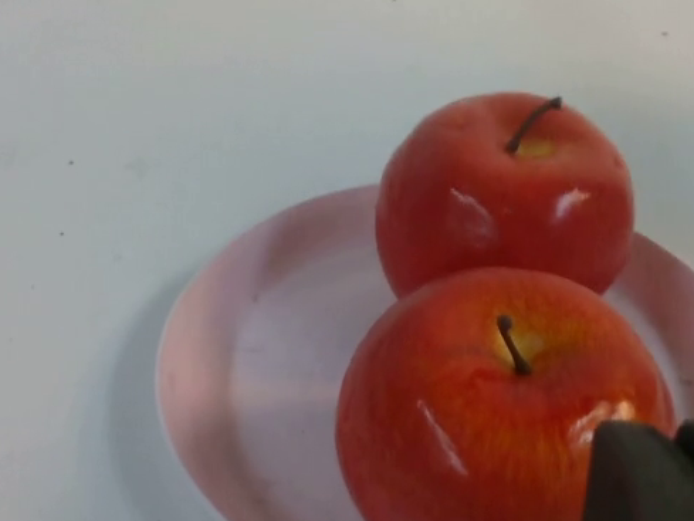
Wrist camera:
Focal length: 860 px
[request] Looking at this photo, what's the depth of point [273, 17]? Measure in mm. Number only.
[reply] 490
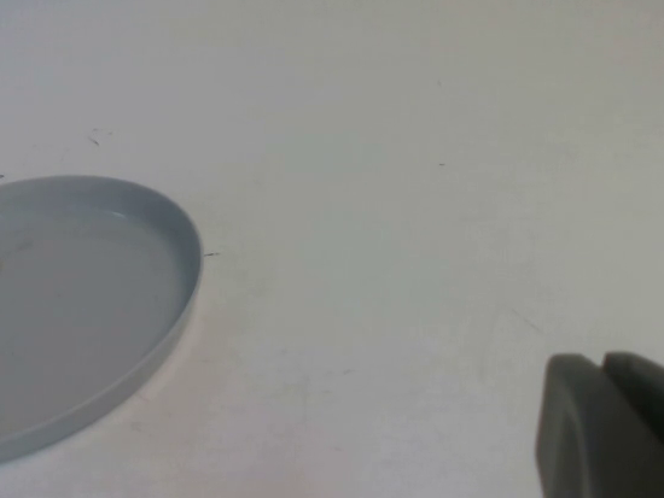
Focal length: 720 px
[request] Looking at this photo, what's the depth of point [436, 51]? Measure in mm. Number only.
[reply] 535
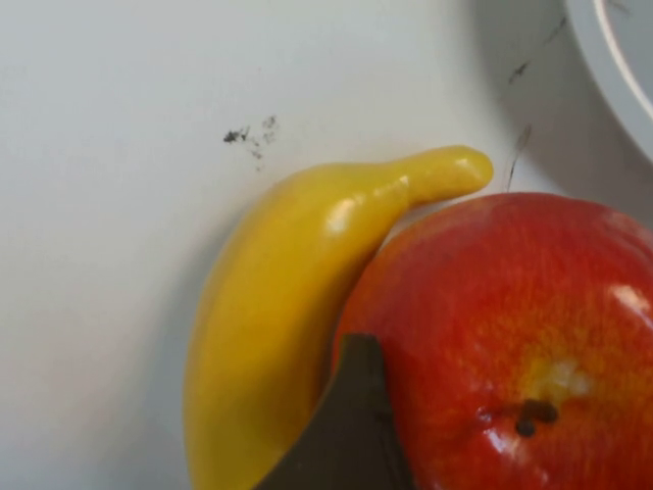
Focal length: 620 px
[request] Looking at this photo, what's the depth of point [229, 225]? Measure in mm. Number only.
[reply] 180
